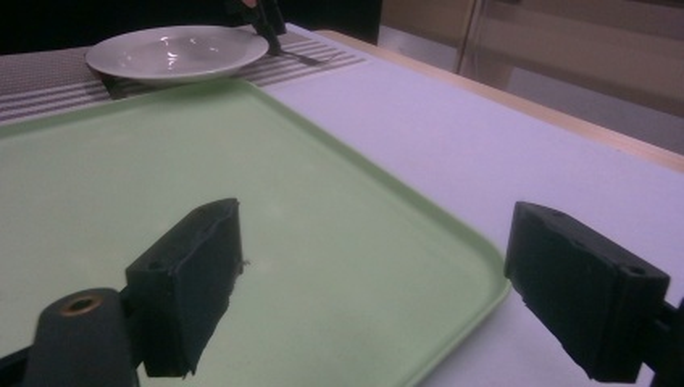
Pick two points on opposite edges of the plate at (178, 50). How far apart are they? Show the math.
True span: about 20.7 cm
Edges: (86, 61), (266, 48)
Span in the image = sqrt((266 - 86)^2 + (61 - 48)^2) = 180 px
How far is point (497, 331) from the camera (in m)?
0.201
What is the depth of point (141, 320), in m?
0.065
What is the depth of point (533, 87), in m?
1.065
